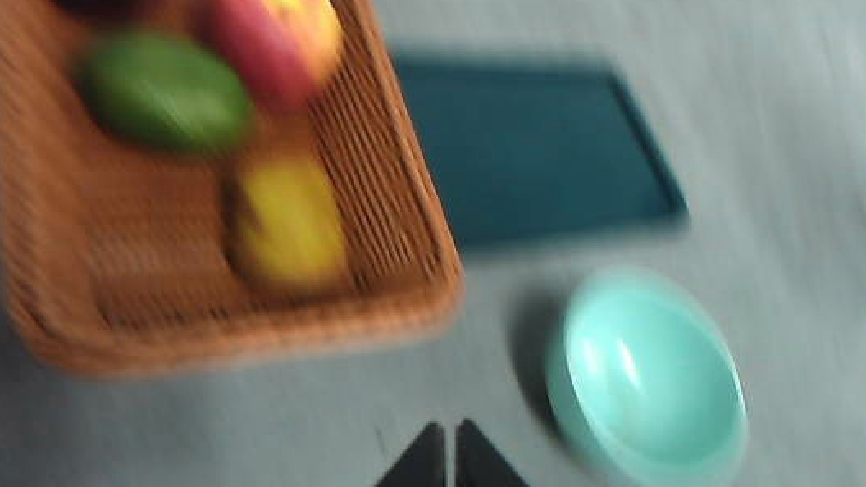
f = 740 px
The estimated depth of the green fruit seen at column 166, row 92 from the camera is 0.359 m.
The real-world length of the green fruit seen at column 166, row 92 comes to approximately 0.087 m.
